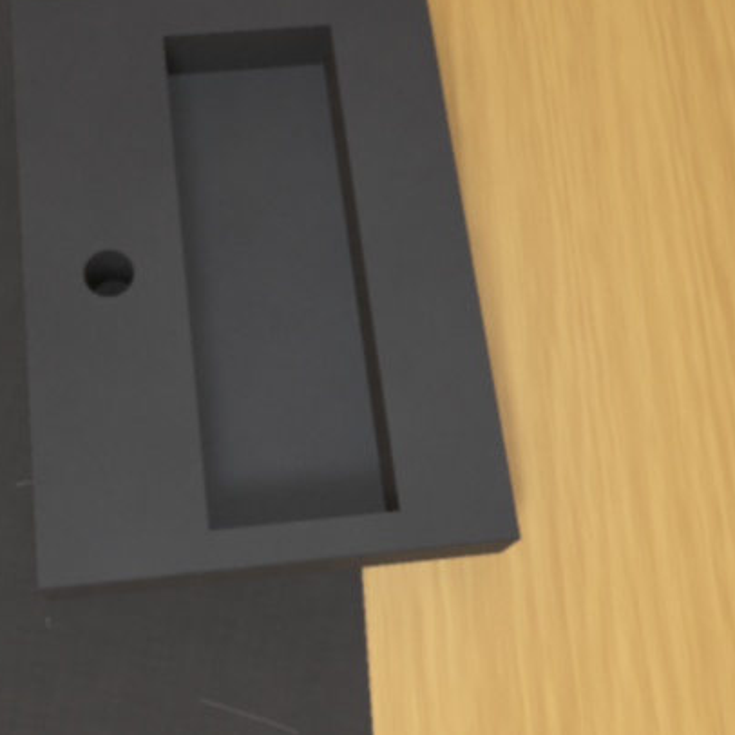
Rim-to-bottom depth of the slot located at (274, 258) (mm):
25
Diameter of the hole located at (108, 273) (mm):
14
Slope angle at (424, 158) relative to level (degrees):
0
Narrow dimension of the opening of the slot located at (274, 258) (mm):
52
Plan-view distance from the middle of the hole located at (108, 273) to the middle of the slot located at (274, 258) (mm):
47
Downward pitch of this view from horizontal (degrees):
72
